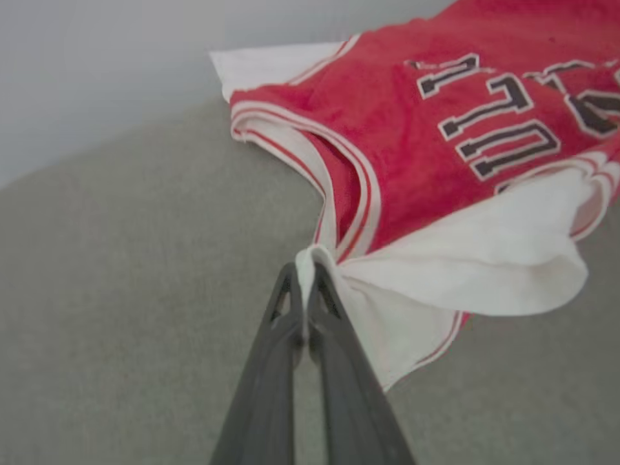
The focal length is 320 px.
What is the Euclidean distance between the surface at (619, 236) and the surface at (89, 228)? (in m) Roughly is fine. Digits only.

0.39

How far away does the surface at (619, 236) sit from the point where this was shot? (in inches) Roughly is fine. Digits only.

9

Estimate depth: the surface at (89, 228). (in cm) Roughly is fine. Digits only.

25

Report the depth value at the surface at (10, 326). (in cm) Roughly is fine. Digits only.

23

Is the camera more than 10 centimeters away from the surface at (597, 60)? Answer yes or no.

yes

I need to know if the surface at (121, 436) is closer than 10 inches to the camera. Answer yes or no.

yes

